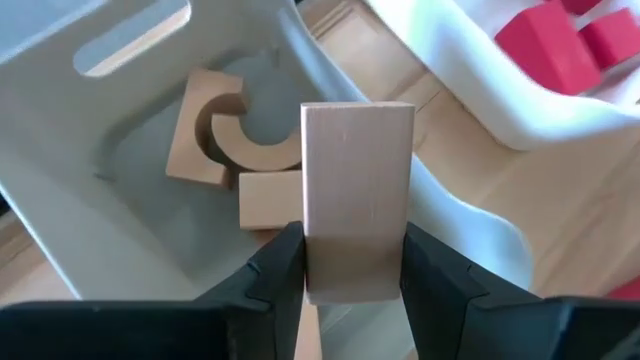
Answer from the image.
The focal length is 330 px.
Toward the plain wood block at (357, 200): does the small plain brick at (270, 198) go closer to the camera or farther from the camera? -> closer
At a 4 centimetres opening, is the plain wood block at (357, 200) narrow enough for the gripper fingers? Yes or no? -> yes
